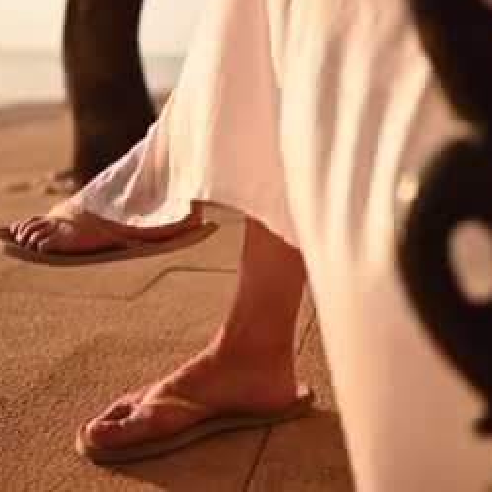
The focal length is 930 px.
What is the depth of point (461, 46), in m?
0.402
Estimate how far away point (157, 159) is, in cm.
87.1
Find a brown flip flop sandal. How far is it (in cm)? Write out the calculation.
Location: (193, 430)
Edge pixels: (77, 451), (312, 400)
Apparent span = √((312 - 77)² + (451 - 400)²) = 240 px
Real span ≈ 24.0 cm
Depth = focal length × real span / apparent span = 930 × 24.0 / 240 = 93.0 cm
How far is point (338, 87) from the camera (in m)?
0.640
